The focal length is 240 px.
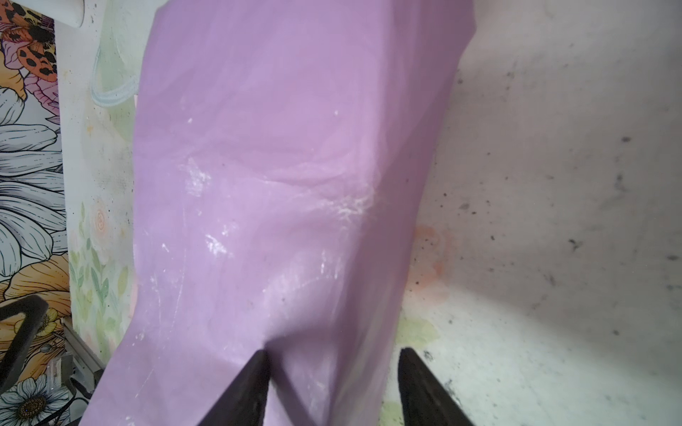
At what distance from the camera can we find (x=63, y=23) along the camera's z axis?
13.94 inches

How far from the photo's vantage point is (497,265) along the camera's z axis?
0.12 m

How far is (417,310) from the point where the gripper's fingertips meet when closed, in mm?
63

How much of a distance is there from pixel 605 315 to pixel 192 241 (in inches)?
6.94

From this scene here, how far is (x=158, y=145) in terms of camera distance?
0.357 feet

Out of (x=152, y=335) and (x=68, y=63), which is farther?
(x=68, y=63)

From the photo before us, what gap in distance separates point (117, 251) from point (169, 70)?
357mm

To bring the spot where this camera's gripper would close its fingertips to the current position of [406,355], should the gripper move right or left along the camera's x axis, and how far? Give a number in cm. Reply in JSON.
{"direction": "right", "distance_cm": 2.7}

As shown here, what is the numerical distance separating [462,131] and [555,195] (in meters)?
0.05

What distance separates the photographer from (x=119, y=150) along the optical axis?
31.9 centimetres

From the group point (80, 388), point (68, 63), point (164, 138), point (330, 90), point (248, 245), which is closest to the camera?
point (330, 90)

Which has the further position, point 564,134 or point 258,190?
point 564,134

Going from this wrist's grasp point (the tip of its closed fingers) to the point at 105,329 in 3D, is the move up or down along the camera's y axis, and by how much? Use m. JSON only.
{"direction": "down", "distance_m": 0.110}

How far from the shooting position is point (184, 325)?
0.371 feet

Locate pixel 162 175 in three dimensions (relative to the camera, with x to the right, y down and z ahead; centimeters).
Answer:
(-7.9, -2.2, 11.0)

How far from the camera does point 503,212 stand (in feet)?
0.37

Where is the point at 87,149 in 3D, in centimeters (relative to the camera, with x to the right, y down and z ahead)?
(-39.2, -11.5, 37.7)

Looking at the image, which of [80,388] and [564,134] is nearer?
[564,134]

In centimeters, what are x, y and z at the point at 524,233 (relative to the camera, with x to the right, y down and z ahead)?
(8.7, 0.3, 10.9)

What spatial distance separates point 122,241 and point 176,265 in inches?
12.44

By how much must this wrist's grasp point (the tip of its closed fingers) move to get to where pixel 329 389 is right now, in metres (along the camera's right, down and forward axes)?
(-0.001, -0.003, -0.020)

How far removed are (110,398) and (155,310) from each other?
0.07 m

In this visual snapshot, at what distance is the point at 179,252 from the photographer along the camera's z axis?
0.11 metres

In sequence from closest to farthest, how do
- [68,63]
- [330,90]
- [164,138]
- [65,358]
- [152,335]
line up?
1. [330,90]
2. [164,138]
3. [152,335]
4. [68,63]
5. [65,358]

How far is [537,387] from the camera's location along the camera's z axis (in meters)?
0.11

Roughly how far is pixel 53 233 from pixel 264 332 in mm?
697

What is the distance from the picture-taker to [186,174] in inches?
3.96
